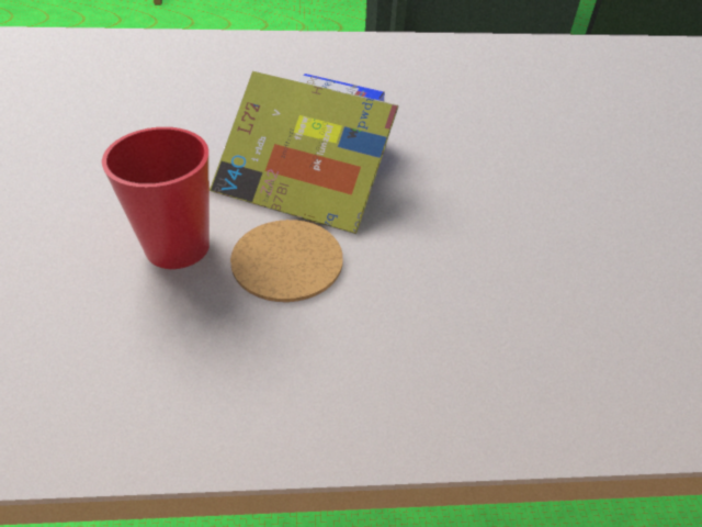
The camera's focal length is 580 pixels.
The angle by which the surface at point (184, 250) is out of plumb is 7 deg.
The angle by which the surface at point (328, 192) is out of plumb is 52 deg.
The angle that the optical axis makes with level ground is 45 deg.
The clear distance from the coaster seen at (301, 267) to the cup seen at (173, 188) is 0.019 meters.
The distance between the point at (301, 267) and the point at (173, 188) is 0.112 meters.
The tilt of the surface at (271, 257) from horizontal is 0 deg.
